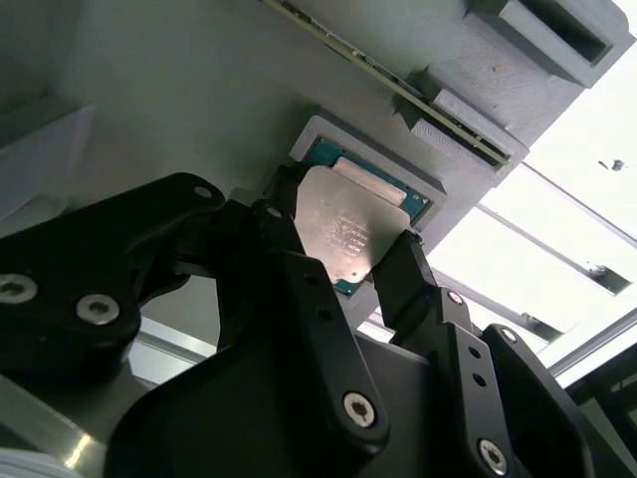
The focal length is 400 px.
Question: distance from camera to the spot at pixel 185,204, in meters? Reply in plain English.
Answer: Its depth is about 0.097 m.

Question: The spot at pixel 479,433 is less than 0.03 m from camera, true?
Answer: No

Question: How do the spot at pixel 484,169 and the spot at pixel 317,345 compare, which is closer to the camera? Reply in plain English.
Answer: The spot at pixel 317,345 is the nearer one.

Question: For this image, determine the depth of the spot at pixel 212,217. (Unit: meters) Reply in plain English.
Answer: Depth: 0.105 m.

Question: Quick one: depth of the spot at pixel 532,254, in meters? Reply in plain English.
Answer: Close to 0.179 m.

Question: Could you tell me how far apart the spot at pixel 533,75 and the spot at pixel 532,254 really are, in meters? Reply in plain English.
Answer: It comes to 0.083 m.

